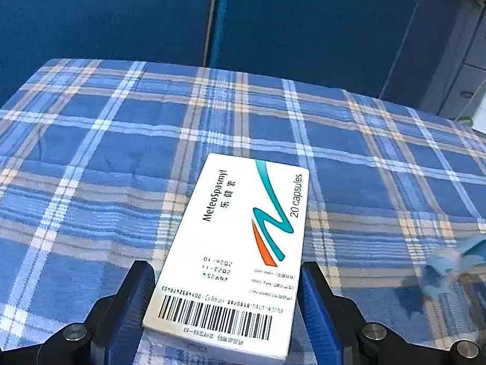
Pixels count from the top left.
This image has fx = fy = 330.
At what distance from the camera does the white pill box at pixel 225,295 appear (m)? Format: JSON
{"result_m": 0.106}
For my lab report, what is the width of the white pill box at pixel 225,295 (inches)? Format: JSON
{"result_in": 1.9}
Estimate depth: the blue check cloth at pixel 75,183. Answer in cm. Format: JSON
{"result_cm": 18.3}
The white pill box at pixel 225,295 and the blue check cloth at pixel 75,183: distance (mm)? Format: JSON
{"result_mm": 125}
